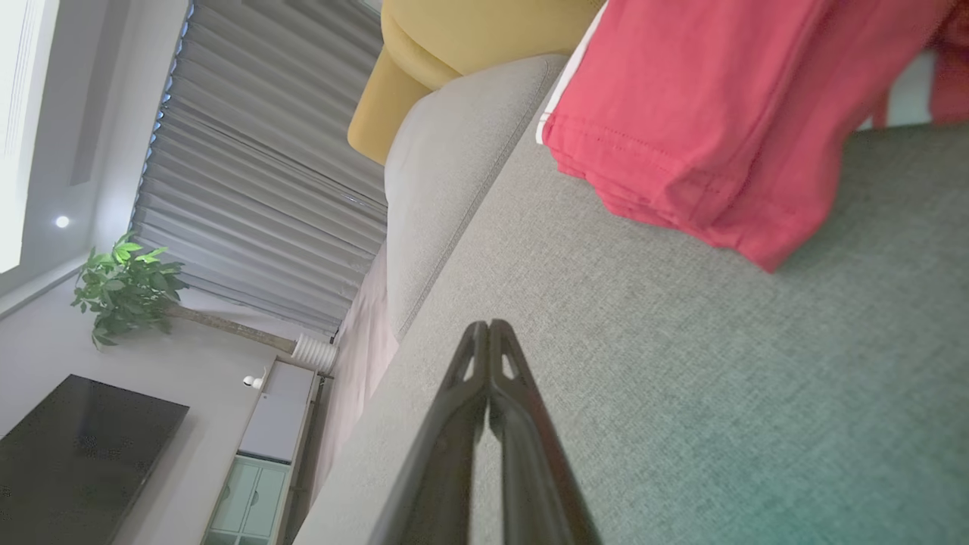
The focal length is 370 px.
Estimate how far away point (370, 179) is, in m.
3.517
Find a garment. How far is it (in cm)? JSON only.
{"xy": [708, 110], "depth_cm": 10.8}
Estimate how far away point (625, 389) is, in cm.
14.8
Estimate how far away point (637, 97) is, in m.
0.137
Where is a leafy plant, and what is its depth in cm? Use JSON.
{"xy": [132, 284], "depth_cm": 269.9}
